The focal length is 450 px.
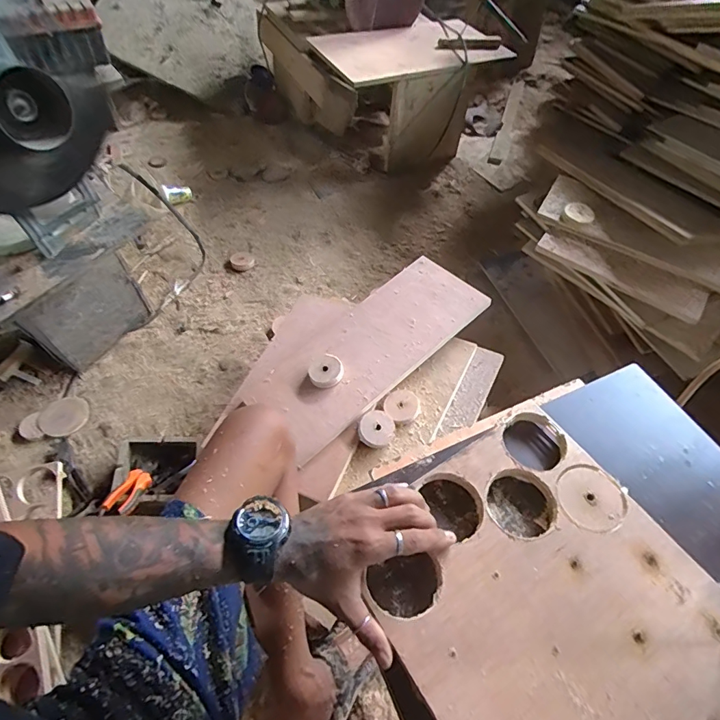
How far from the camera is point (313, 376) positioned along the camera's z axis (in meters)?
0.838

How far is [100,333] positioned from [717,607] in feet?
3.968

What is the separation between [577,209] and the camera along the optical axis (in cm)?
97.5

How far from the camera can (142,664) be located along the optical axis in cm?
42.7

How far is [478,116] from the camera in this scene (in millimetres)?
1778

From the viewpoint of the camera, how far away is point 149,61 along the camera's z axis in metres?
1.896

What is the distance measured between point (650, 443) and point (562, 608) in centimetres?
22.2

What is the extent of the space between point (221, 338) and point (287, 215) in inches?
20.03

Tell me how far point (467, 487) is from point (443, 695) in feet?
0.559

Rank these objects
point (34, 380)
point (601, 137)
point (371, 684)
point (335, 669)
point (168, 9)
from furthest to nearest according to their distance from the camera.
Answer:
1. point (168, 9)
2. point (601, 137)
3. point (34, 380)
4. point (371, 684)
5. point (335, 669)

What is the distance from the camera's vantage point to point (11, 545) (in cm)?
30.9

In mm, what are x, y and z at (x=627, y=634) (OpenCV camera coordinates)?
(223, 229, 375)

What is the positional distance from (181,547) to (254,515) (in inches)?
2.36

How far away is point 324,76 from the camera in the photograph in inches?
55.47

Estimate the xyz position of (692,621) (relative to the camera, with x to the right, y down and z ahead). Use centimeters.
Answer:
(28.2, 22.2, 38.2)

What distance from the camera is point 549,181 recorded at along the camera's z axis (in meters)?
1.081

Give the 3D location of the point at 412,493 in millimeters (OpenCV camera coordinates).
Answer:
(49, 125, 423)

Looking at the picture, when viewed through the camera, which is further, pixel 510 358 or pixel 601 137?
pixel 601 137

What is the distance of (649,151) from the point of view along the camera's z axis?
113.0cm

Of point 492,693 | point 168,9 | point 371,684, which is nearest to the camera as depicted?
point 492,693

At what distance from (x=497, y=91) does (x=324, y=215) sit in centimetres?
107.6

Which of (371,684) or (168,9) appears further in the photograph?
(168,9)

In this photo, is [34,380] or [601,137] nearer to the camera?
[34,380]
